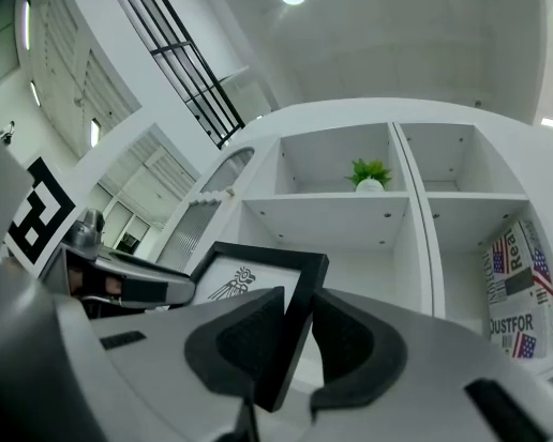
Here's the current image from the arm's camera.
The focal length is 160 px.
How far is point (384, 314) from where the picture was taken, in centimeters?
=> 6.4
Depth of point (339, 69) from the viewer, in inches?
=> 103.0
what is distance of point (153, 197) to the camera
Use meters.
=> 3.337
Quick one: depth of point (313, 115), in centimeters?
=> 142.7
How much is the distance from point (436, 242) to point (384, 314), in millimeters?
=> 216
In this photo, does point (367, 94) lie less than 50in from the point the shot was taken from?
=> Nope.
